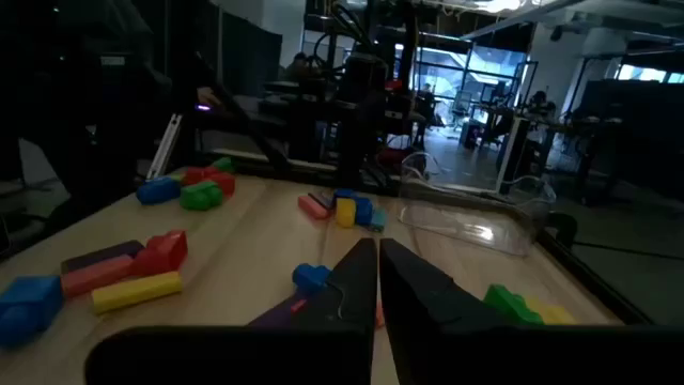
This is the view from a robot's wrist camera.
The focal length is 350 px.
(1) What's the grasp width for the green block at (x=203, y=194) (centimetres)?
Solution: ~4.5cm.
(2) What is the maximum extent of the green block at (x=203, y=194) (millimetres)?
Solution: ~64mm.
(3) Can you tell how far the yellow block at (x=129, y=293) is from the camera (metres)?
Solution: ~0.330m.
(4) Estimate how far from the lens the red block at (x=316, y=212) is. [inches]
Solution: ~23.4in.
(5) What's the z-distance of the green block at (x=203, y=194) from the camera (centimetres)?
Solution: ~55.6cm.
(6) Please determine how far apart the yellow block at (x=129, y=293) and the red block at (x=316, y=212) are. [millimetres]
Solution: ~315mm.
